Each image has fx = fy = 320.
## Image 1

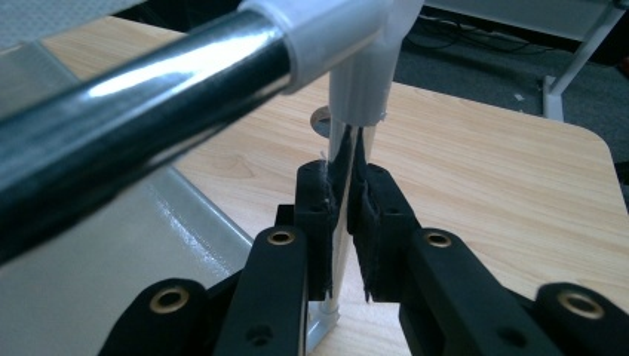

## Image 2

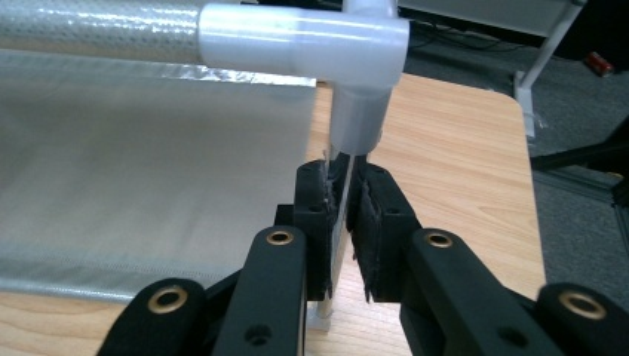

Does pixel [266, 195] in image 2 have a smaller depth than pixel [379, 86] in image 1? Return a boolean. False
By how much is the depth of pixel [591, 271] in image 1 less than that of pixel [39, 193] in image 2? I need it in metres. 0.037 metres
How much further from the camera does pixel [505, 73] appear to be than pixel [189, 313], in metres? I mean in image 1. 1.415 metres
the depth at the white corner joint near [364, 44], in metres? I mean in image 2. 0.063 metres
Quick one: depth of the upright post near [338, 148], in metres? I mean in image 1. 0.086 metres
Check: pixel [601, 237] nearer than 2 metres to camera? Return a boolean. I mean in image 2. True
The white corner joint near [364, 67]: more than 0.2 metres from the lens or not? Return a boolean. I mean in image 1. False
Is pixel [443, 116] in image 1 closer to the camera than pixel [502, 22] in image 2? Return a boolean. True
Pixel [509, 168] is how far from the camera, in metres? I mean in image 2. 0.296 metres
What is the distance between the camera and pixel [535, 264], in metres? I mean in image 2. 0.237 metres
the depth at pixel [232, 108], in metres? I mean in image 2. 0.335 metres
